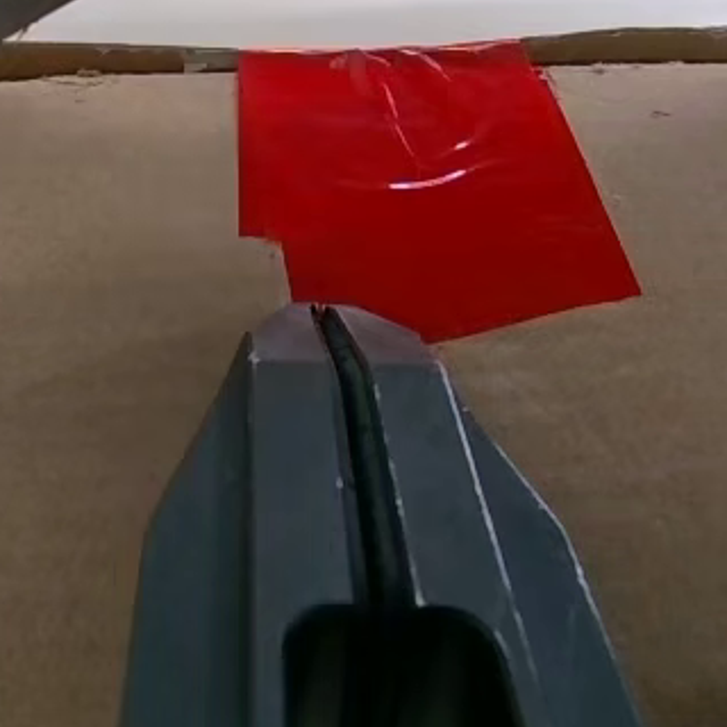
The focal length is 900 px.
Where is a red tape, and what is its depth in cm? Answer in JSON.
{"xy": [421, 185], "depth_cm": 12.7}
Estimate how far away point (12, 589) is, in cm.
8.8
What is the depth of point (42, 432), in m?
0.10
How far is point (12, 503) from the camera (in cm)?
9.4
